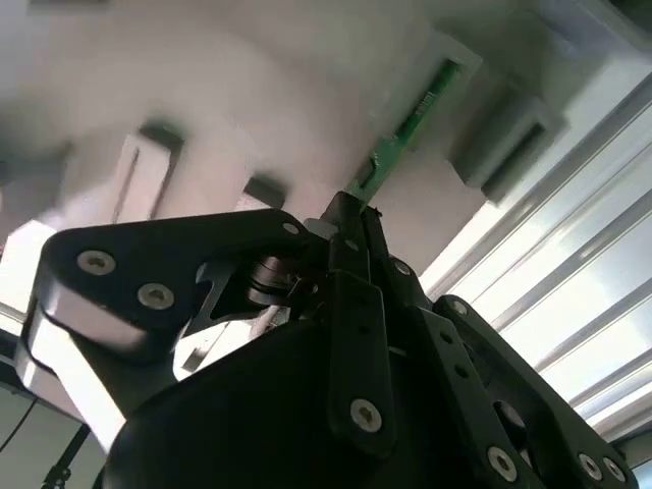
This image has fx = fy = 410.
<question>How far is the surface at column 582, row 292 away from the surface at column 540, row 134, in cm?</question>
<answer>10.4 cm</answer>
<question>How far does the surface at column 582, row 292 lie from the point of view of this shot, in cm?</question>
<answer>19.6 cm</answer>
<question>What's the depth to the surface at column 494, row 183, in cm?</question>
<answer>14.3 cm</answer>
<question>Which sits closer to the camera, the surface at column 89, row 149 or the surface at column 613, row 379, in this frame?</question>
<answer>the surface at column 89, row 149</answer>
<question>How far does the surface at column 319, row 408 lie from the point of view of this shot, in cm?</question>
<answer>6.7 cm</answer>
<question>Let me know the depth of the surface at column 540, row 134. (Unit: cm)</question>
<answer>13.3 cm</answer>
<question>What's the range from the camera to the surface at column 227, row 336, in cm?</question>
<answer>22.9 cm</answer>
